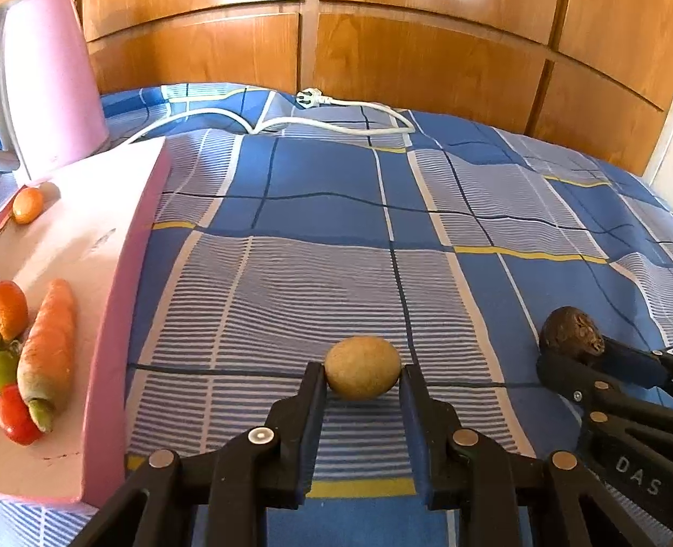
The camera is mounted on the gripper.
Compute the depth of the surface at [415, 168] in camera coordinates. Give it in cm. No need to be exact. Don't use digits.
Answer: Thirty centimetres
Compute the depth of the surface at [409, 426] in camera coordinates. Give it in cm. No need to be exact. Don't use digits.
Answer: Nine centimetres
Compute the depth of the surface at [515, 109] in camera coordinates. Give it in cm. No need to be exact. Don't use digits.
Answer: Forty-four centimetres
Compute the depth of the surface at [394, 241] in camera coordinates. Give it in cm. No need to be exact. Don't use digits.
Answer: Twenty-two centimetres
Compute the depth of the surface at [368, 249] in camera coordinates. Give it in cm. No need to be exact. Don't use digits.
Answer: Twenty-one centimetres
